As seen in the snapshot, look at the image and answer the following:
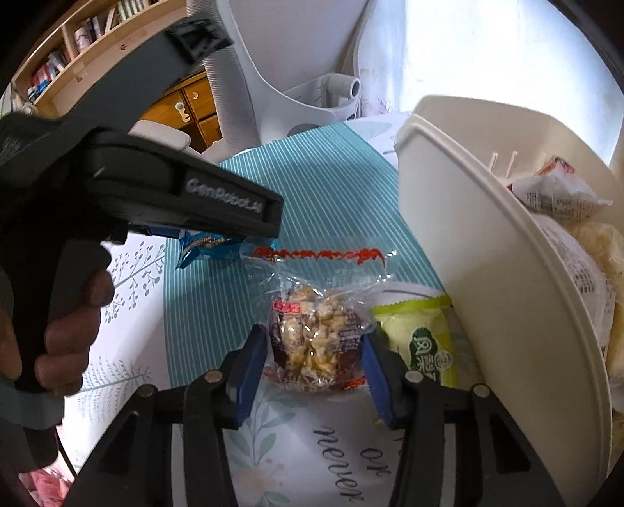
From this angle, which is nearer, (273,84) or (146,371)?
(146,371)

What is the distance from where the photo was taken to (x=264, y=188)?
0.096m

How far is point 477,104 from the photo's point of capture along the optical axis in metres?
0.116

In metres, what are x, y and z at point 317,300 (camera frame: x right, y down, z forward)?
(0.002, 0.014, 0.106)

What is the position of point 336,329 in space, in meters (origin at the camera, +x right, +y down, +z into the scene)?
(0.010, 0.026, 0.101)

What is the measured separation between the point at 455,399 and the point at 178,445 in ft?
0.529

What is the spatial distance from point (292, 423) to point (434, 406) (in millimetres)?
85

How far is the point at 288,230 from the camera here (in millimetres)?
181

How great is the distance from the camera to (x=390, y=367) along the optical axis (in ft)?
0.259

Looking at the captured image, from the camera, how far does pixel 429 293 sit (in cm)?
14.0

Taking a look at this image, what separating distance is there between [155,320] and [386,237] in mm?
190

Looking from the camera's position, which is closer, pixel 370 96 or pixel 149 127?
pixel 149 127

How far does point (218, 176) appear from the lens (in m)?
0.075

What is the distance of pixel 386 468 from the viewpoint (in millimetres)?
91

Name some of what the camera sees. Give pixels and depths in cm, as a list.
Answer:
- tall cream plastic bin [468, 254]: 9.7 cm
- white flowery tablecloth [129, 273]: 18.8 cm
- teal striped runner [332, 187]: 20.2 cm

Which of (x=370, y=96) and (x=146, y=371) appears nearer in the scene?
(x=146, y=371)

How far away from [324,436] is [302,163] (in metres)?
0.235

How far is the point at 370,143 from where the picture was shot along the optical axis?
235 millimetres
